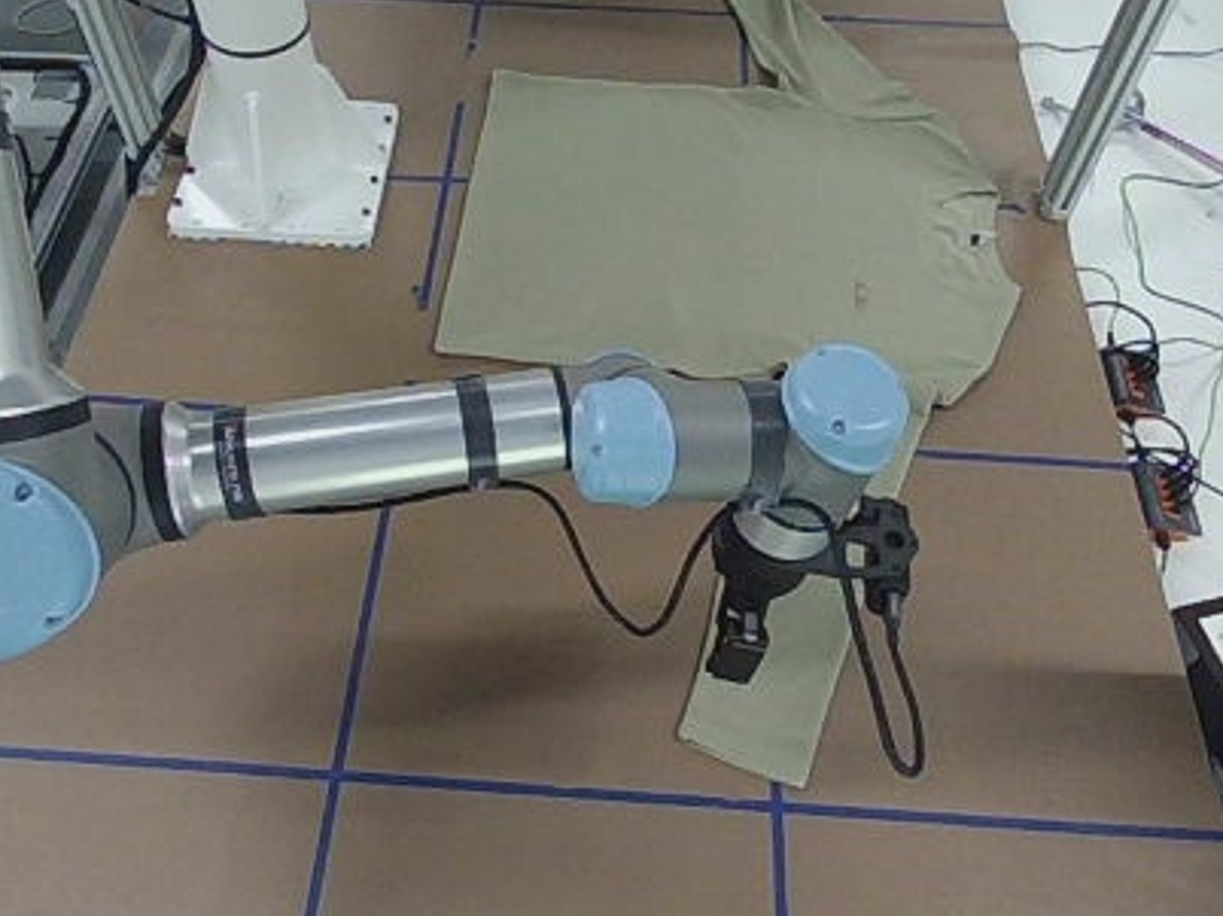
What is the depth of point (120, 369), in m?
1.295
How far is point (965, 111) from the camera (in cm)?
157.1
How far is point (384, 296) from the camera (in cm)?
135.9
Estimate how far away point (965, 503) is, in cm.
119.7
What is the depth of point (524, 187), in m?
1.474
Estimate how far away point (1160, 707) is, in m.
1.061
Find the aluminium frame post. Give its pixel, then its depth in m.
(1057, 181), 1.383 m
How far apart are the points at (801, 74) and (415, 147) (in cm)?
56.0
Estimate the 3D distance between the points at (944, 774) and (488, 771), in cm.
41.6
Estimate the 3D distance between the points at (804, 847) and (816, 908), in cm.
5.1
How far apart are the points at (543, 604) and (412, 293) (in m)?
0.448
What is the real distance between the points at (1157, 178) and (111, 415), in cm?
153.2
